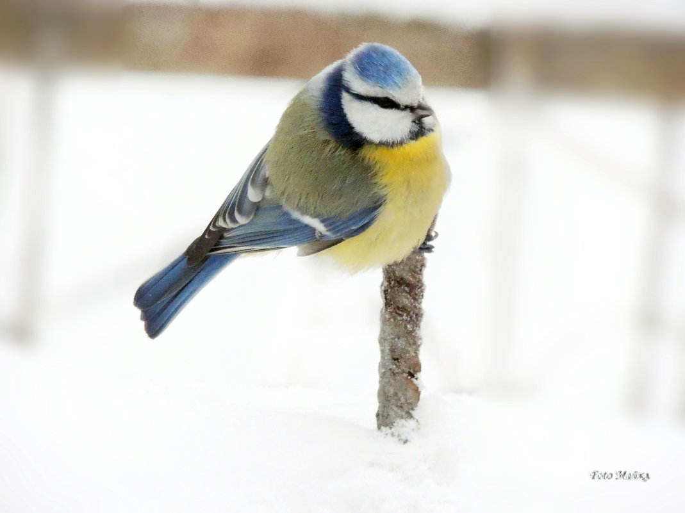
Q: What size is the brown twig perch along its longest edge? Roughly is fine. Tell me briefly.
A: Looks like 6 cm.
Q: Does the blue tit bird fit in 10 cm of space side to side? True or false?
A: true
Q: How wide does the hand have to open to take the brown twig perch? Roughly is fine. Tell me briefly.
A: Looks like 1 cm.
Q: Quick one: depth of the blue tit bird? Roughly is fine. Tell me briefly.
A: It's about 30 cm away.
